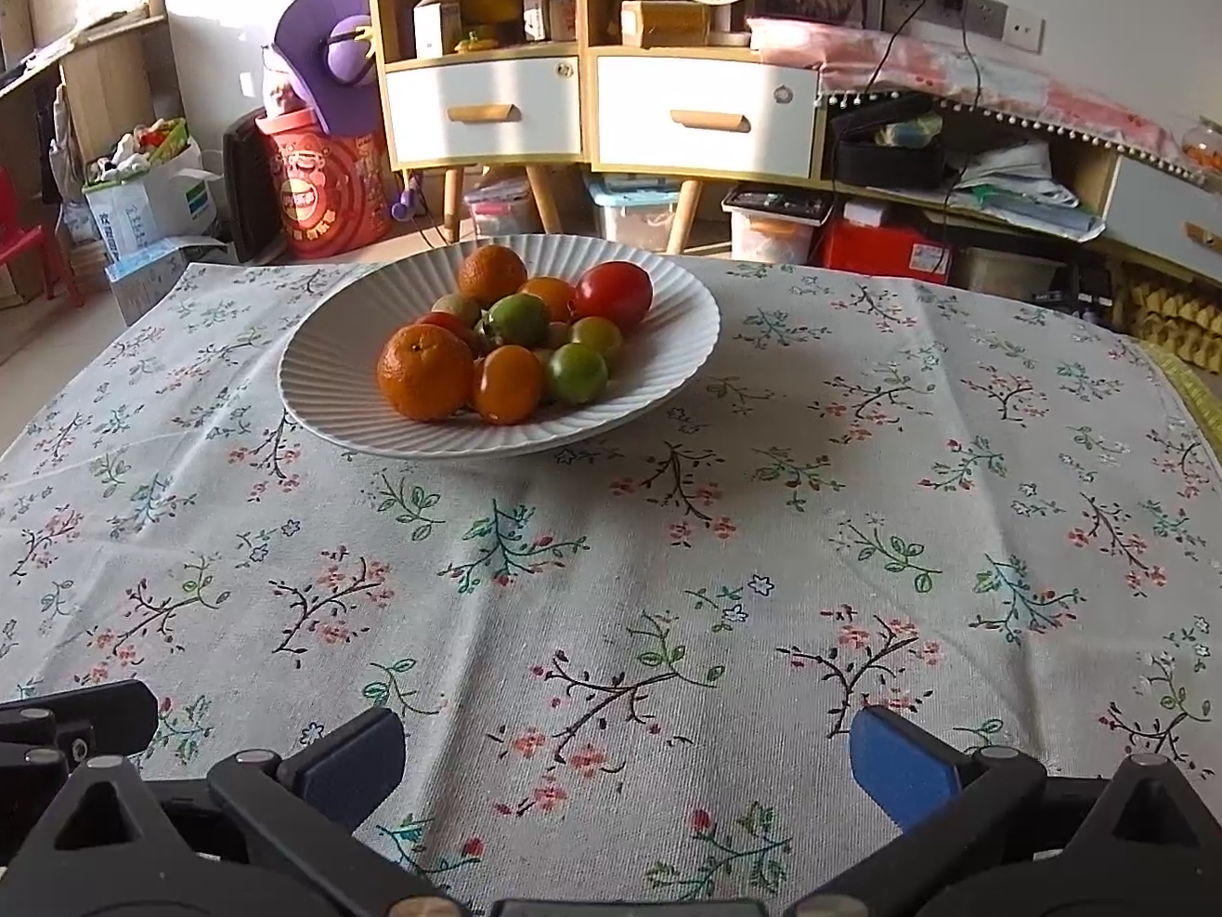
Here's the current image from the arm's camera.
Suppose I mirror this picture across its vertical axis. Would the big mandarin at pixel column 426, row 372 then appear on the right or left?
right
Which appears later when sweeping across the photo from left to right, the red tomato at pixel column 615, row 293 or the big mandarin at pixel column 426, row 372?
the red tomato
